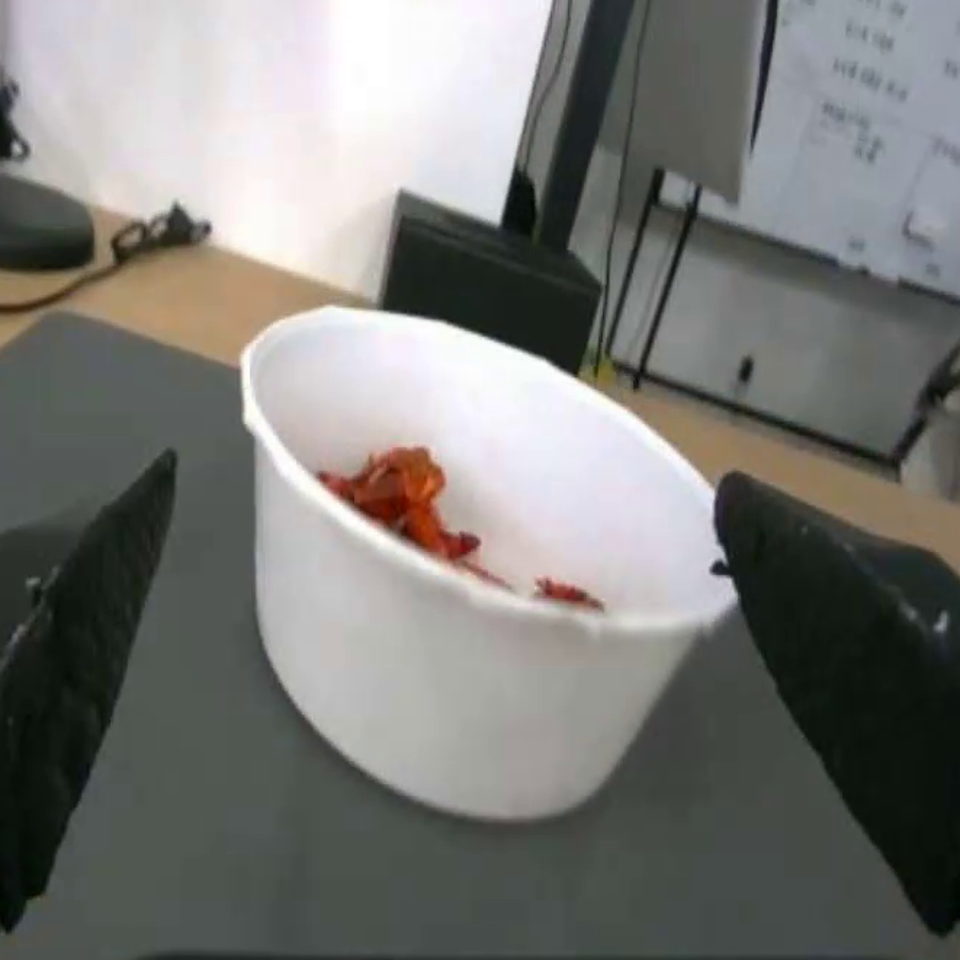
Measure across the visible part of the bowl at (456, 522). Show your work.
Actual span ≈ 22.0 cm
Edges: (310, 724), (565, 374)
Span in pixels = √((565 - 310)² + (724 - 374)²) = 433 px
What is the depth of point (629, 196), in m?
2.729
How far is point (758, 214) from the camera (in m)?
2.617
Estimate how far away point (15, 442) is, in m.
0.397
